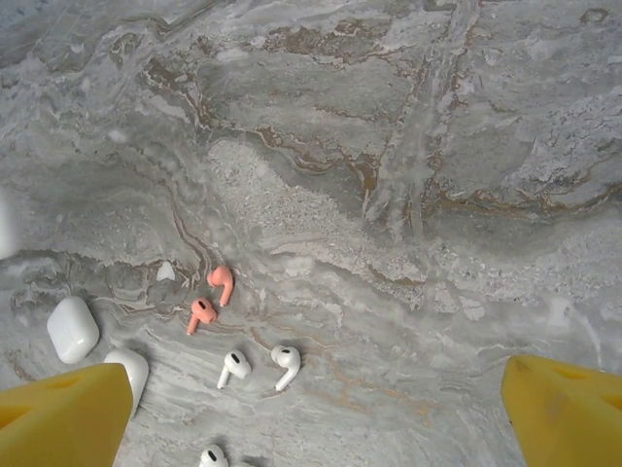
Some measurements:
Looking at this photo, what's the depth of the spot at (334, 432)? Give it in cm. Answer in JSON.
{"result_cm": 25.2}

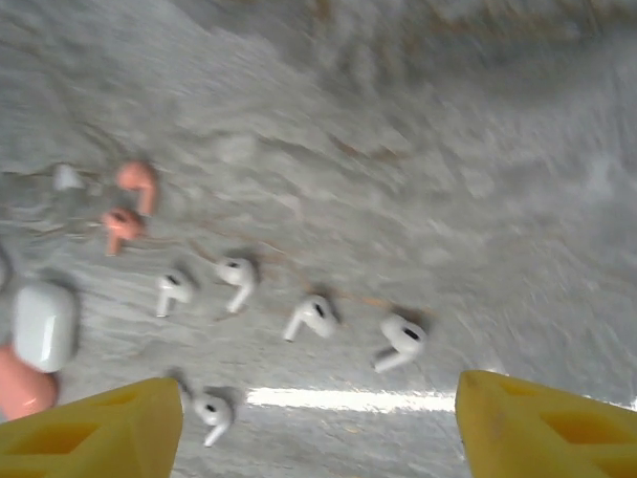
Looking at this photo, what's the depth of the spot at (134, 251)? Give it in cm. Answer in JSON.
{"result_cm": 25.6}

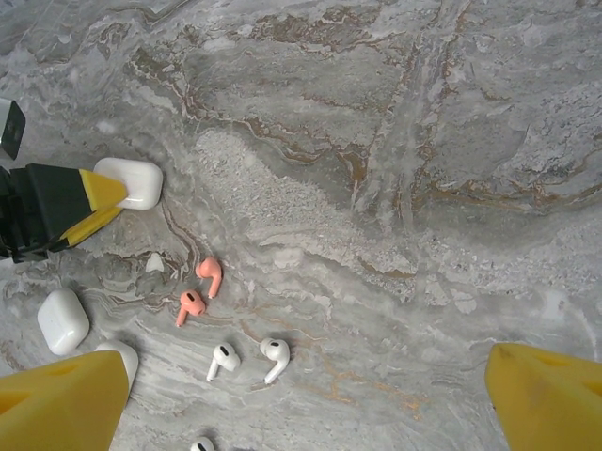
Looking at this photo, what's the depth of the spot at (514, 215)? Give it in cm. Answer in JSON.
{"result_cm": 22.3}

